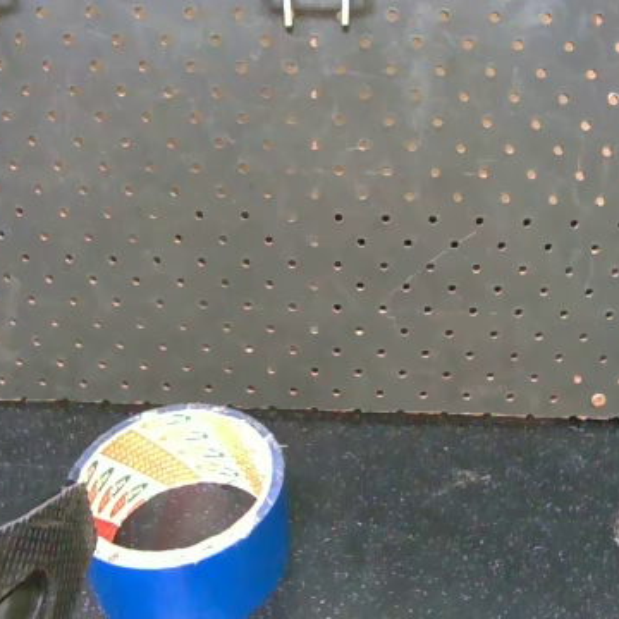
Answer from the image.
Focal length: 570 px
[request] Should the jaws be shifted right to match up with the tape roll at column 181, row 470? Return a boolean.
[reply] false
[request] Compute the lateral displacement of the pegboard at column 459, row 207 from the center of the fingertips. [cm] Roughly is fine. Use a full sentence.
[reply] The left/right gap between the gripper fingers and the pegboard at column 459, row 207 measures 5 cm to the right.
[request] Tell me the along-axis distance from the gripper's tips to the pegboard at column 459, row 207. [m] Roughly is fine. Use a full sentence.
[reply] The axial distance from the jaws to the pegboard at column 459, row 207 is 0.22 m.
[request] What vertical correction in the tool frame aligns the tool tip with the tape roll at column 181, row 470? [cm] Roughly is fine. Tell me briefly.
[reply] The gripper should go 13 cm down.
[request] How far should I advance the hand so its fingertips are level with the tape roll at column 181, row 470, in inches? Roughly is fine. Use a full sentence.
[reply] The fingertips would draw even with the tape roll at column 181, row 470 after a forward move of 5 in.
